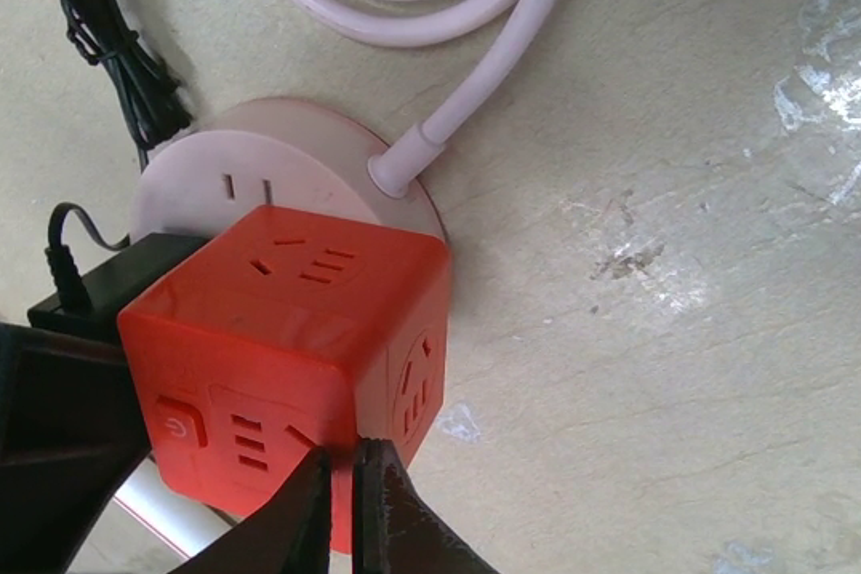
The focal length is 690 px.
State whether the red cube socket appears left or right of the gripper.
left
Distance the end effector must still advance to draw level with the red cube socket in mm?
13 mm
